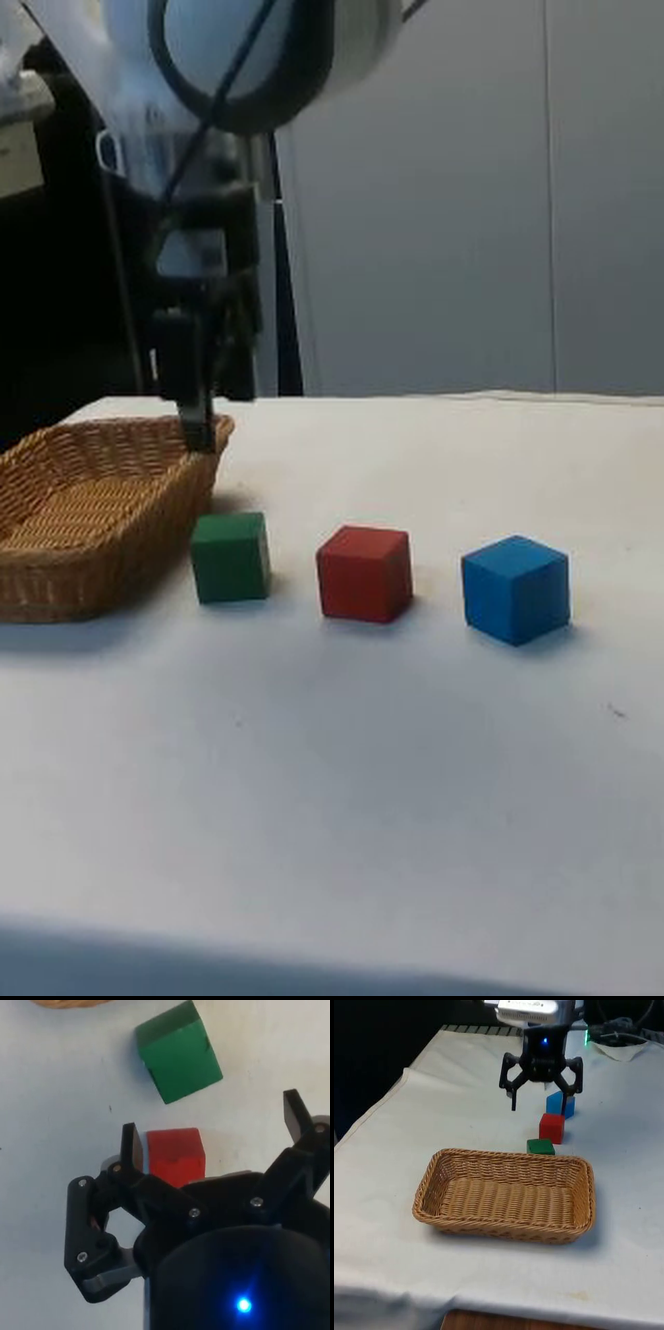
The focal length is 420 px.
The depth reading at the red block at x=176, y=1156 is 36.0 cm.
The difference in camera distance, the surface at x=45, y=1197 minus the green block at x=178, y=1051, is 13.6 cm.
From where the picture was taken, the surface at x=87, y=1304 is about 55.2 cm away.
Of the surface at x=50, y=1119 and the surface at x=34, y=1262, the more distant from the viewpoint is the surface at x=34, y=1262.
